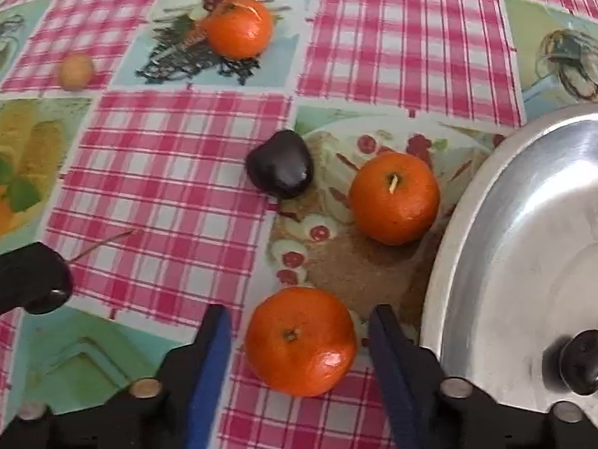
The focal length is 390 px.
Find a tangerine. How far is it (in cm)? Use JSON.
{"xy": [301, 341], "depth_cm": 12.1}
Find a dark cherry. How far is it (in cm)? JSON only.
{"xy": [588, 362], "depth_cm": 11.6}
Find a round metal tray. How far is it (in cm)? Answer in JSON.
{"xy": [584, 192], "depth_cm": 15.9}
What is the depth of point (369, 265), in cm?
16.2
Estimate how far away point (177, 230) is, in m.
0.176
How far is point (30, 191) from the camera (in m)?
0.196
